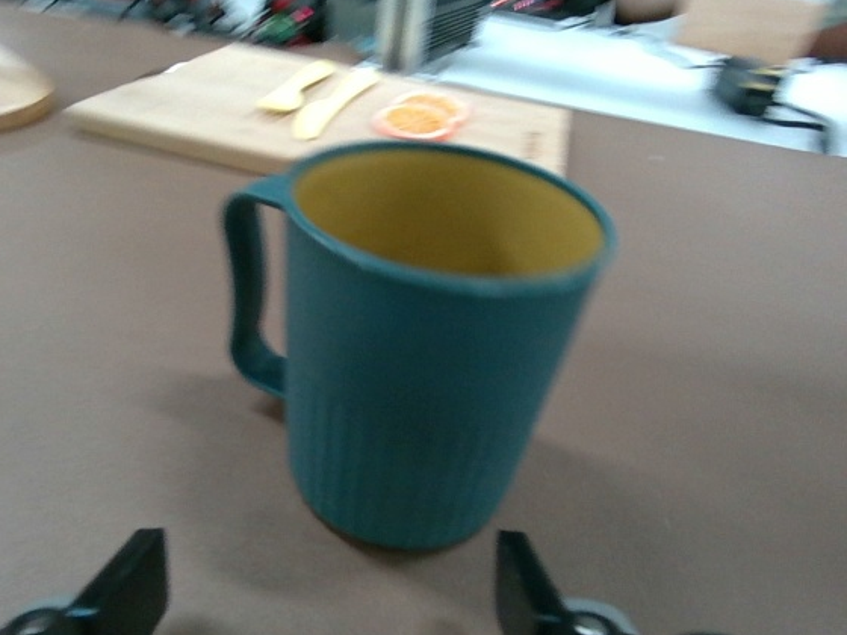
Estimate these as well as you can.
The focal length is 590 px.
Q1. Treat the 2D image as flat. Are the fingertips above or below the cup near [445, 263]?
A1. below

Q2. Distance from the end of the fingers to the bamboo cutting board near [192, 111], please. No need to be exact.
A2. 35cm

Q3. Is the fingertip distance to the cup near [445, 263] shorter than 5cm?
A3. no

